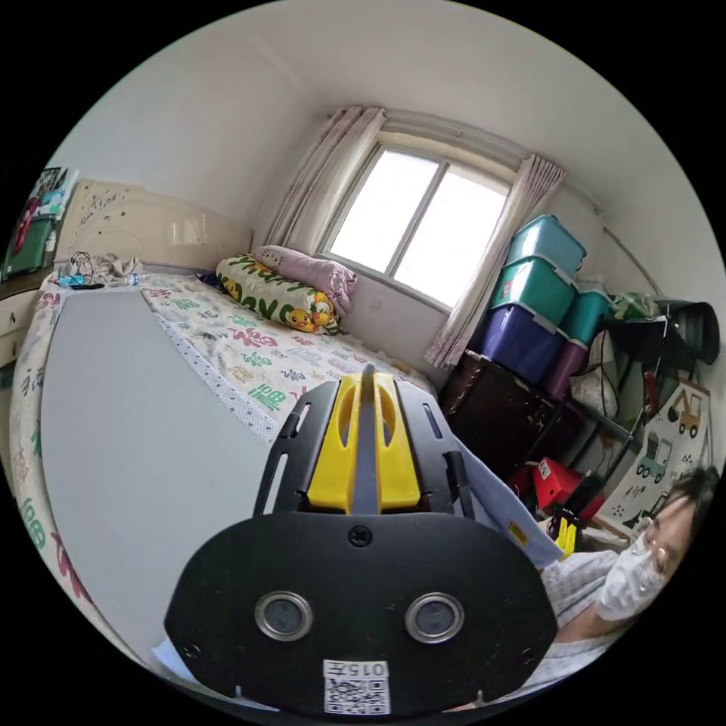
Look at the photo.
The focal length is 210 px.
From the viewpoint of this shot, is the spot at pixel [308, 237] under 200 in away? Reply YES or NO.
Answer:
YES.
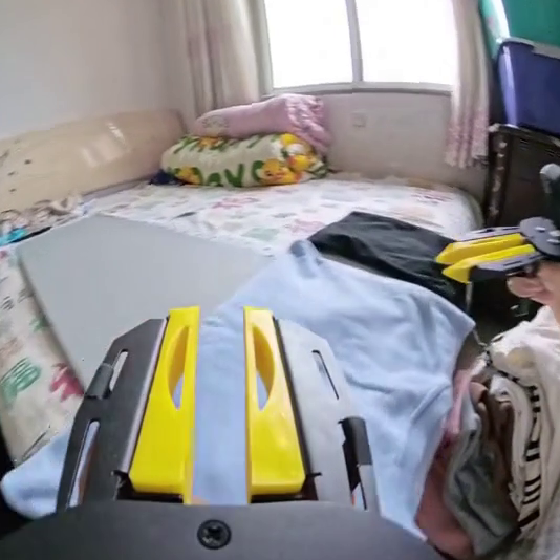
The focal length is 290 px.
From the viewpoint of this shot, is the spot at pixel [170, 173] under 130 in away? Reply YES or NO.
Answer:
YES.
